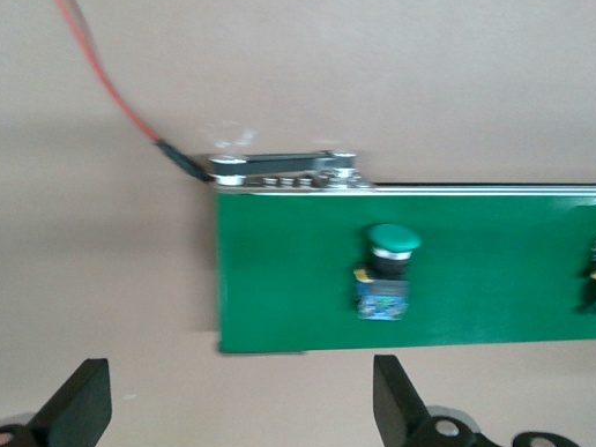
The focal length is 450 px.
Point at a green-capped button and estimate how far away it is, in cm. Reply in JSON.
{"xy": [393, 238], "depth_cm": 37.9}
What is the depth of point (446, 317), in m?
0.41
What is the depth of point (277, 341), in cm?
40.2
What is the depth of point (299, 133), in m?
0.42
